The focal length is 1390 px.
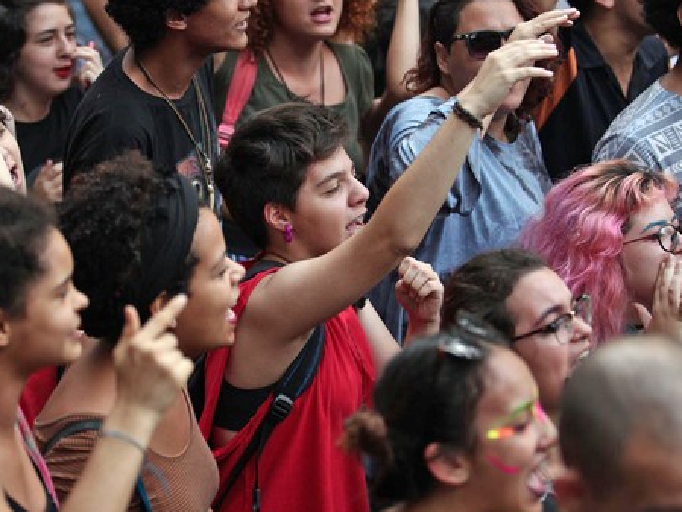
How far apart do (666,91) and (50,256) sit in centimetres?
304

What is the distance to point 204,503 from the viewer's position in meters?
3.13

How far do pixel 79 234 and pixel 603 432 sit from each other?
1301 millimetres

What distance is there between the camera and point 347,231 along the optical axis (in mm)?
3852

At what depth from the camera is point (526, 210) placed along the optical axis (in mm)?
4609

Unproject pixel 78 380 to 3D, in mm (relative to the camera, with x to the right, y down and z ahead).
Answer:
(-575, 273, 3024)

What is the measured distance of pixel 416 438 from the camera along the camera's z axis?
260 centimetres

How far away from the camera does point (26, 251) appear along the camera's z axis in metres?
2.57

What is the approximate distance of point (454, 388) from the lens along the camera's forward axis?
259 cm

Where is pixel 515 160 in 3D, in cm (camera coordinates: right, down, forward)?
(60, -33, 477)

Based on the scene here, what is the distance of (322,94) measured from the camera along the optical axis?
18.1 ft

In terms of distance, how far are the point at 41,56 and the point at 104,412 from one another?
9.78ft

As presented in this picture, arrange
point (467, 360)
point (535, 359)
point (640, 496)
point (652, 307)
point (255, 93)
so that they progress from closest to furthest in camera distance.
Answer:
point (640, 496) < point (467, 360) < point (535, 359) < point (652, 307) < point (255, 93)

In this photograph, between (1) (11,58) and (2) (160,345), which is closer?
(2) (160,345)

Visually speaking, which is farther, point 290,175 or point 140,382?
point 290,175

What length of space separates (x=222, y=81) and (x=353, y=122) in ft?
1.82

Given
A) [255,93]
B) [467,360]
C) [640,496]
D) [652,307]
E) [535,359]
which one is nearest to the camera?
[640,496]

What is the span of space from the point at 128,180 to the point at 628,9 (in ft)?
11.1

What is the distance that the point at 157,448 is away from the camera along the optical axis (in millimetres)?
3050

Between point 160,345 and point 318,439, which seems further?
point 318,439

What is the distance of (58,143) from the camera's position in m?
5.67

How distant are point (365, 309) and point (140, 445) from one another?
5.30 feet

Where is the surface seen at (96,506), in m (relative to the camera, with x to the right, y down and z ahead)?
(-0.41, 0.42, 2.33)
